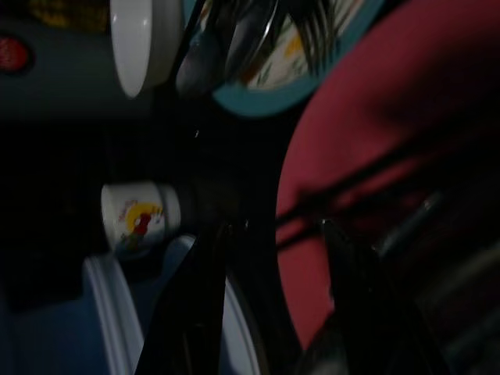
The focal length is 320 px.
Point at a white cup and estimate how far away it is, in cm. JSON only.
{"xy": [141, 211], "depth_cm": 35.7}
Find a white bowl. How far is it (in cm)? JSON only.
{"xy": [151, 58], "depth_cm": 28.1}
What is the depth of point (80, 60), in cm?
36.7
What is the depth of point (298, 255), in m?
0.191
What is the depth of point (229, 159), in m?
0.284
